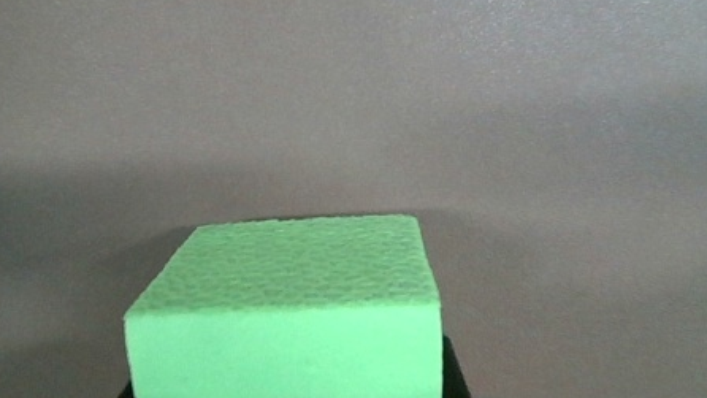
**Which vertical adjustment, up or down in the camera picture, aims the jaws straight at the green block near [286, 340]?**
Up.

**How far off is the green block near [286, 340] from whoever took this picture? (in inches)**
Approx. 4.6 inches.

